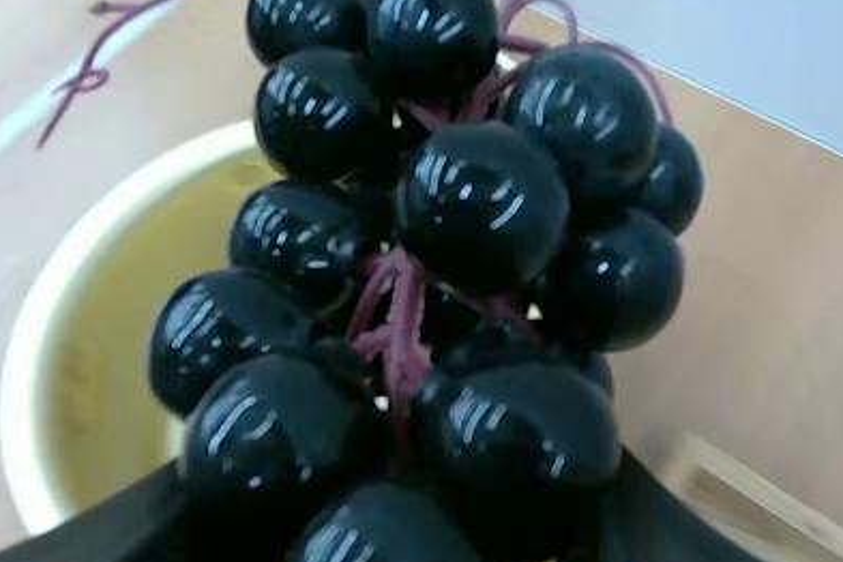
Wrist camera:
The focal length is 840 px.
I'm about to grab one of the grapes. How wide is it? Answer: 0.021 m
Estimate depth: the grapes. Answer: 0.099 m
